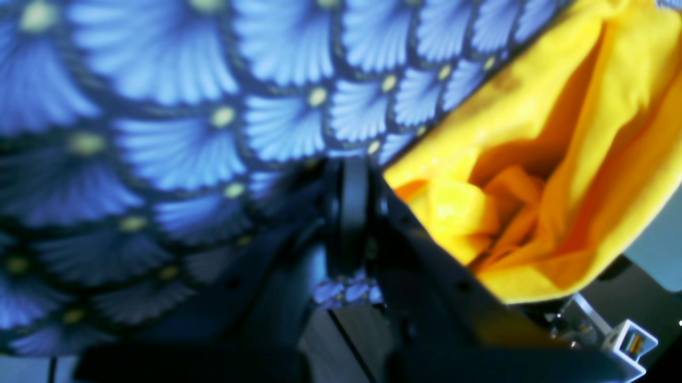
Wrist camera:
- Less than 11cm from the camera: is that where the cloth at pixel column 538, row 175 is?
- no
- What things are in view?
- Patterned blue fabric, yellow cloth, dark gripper
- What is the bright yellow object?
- It is a crumpled piece of cloth.
- Let me check the distance from the cloth at pixel column 538, row 175 to the point at column 511, row 97.
- 5.8cm
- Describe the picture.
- A dark gripper is over a blue fabric with a fan-like scallop pattern, next to a crumpled yellow cloth.
- For this image, is the point at column 485, row 97 less than 30cm away from the camera?
- yes
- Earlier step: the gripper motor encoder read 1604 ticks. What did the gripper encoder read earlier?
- The gripper motor encoder read 1604 ticks.
